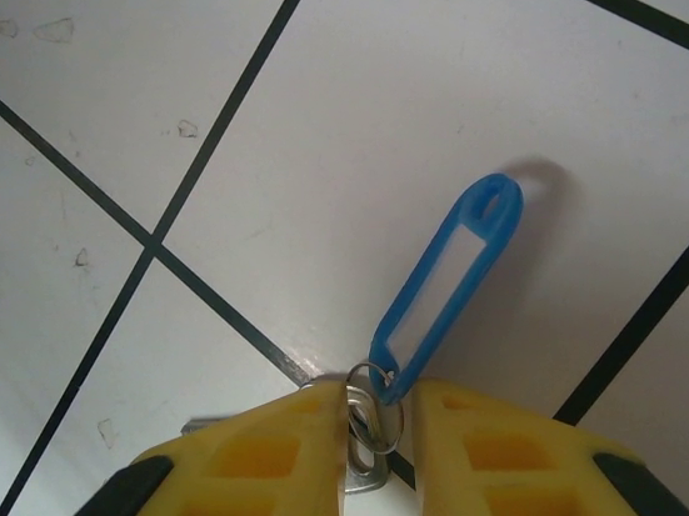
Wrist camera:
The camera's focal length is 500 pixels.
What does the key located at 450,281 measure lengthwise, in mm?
52

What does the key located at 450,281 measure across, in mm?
13

